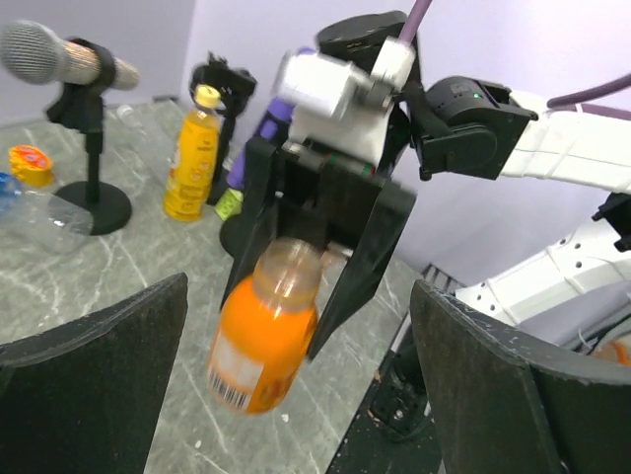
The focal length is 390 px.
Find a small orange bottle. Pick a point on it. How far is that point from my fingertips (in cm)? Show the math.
Where the fingertips would meet: pixel (298, 285), depth: about 14.9 cm
Small orange bottle: pixel (268, 323), depth: about 22.7 cm
Forward = object depth - fingertip depth = 22.7 - 14.9 = 7.8 cm
Right of the fingertips: about -2.1 cm
Down from the fingertips: about 3.2 cm
Straight-line distance = sqrt(forward^2 + right^2 + down^2) = sqrt(7.8^2 + (-2.1)^2 + 3.2^2) = 8.7 cm
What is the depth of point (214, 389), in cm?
25.7
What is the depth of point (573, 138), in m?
0.300
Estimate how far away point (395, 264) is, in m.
0.778
